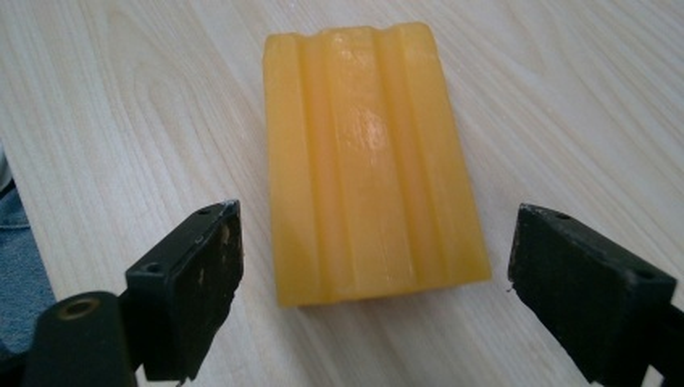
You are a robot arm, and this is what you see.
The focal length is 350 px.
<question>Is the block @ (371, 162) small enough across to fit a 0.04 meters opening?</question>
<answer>No</answer>
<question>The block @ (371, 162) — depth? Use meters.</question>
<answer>~0.127 meters</answer>
